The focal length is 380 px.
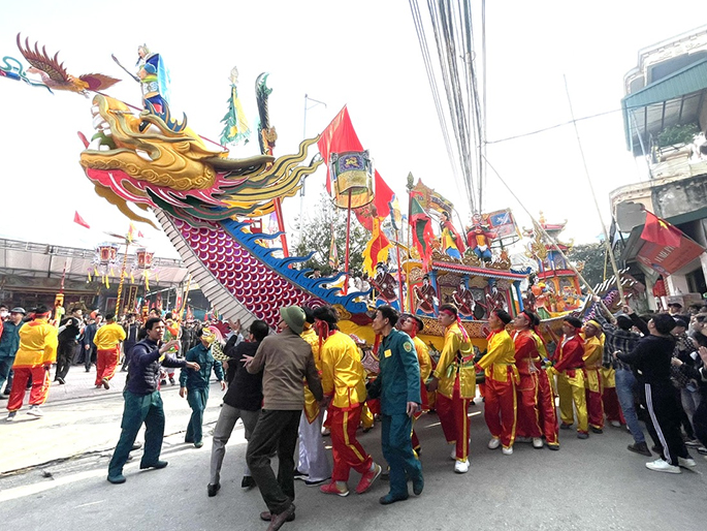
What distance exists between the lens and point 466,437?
3.92 meters

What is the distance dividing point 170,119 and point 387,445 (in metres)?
3.96

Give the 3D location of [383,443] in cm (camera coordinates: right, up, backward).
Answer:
(26, -151, -331)

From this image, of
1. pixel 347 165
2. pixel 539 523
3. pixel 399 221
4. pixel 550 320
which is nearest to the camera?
pixel 539 523

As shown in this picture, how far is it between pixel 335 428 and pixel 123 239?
21467mm

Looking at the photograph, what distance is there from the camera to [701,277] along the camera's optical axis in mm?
10889

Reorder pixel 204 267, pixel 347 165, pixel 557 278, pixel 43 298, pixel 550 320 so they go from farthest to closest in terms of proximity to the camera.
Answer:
pixel 43 298, pixel 557 278, pixel 550 320, pixel 347 165, pixel 204 267

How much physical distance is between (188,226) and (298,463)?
270 cm

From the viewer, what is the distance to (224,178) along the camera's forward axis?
4241mm

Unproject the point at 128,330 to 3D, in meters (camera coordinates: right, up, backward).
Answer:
(-6.76, -1.92, -11.71)

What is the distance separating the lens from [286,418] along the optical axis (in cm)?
292

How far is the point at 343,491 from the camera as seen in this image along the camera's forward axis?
11.0ft

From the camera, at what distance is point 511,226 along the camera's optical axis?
50.6ft

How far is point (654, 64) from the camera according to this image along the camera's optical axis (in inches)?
505

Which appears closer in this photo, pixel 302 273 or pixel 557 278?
pixel 302 273

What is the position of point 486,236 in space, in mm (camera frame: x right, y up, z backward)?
(3461, 775, -9839)

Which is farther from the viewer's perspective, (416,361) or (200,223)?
(200,223)

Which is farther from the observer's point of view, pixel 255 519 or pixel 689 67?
pixel 689 67

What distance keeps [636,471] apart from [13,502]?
5.58 meters

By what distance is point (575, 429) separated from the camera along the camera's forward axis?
17.6ft

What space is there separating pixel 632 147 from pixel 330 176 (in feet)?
47.3

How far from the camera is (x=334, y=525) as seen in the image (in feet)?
9.31

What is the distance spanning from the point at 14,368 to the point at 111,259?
48.1ft
